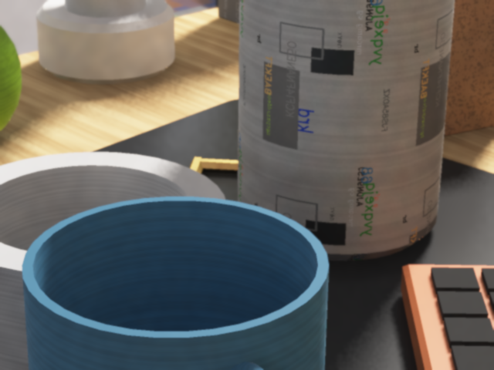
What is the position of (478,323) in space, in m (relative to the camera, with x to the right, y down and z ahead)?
(0.080, 0.048, 0.445)

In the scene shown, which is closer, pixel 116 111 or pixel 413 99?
pixel 413 99

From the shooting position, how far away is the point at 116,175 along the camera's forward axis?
49.0cm

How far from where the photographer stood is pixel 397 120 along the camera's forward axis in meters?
0.497

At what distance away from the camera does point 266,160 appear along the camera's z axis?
0.514m

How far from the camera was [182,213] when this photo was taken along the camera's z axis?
1.298 feet

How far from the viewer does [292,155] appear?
0.504 metres

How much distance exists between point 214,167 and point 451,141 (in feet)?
0.418

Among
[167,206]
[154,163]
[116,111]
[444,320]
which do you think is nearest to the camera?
[167,206]

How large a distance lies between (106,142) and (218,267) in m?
0.250

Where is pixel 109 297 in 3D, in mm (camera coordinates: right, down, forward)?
(-43, 35, 400)

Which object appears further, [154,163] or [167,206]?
[154,163]

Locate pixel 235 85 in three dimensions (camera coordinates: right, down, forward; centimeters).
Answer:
(-0.6, -5.6, 71.9)

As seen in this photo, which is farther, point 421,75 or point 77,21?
point 77,21

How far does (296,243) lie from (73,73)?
0.364 metres

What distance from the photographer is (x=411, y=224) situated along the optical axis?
52.2 cm

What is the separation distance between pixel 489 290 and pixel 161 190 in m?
0.127

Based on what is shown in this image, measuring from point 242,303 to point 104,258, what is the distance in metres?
0.046

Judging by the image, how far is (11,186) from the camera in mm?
477

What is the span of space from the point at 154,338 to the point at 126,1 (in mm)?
425

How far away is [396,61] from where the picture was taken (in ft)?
1.595

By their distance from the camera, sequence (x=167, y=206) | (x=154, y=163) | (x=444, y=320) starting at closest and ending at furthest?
(x=167, y=206)
(x=444, y=320)
(x=154, y=163)

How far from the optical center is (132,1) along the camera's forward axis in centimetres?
72.0
